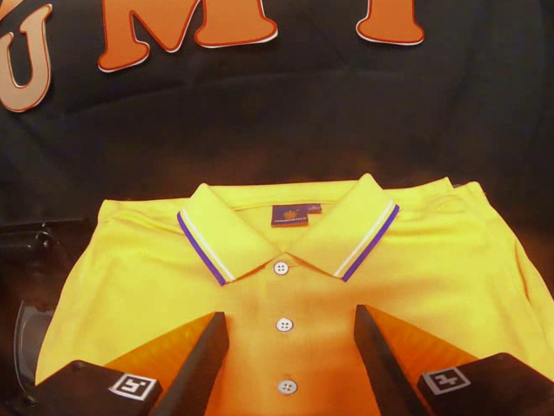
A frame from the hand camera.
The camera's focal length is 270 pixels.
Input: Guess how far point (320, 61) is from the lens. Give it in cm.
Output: Approximately 49.8 centimetres.
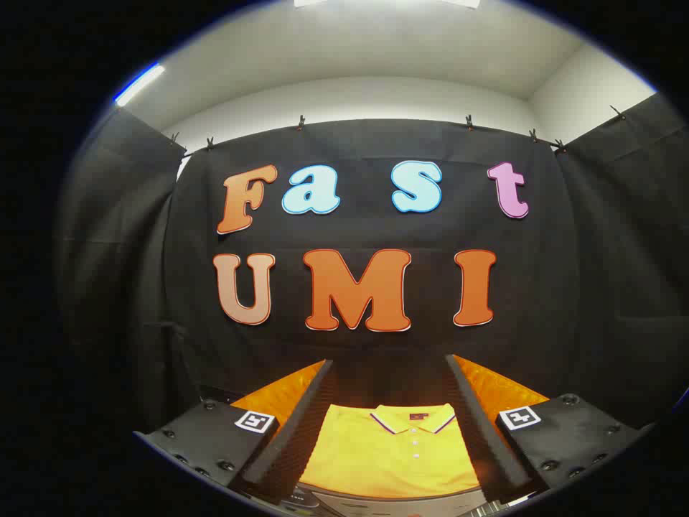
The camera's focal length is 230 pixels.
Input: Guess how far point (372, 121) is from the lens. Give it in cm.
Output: Approximately 93.7 centimetres.
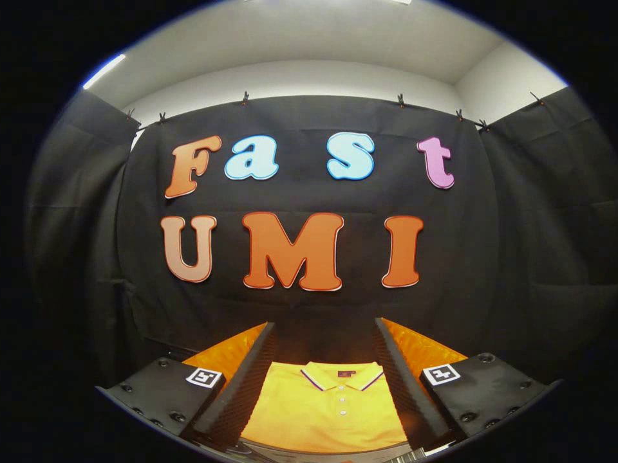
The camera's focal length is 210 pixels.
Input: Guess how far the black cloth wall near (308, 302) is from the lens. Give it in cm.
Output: Approximately 78.2 centimetres.
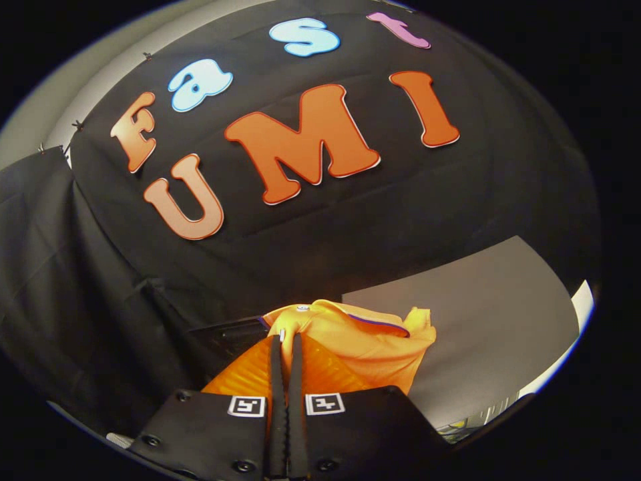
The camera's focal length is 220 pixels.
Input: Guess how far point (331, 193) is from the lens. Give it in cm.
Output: Approximately 64.6 centimetres.
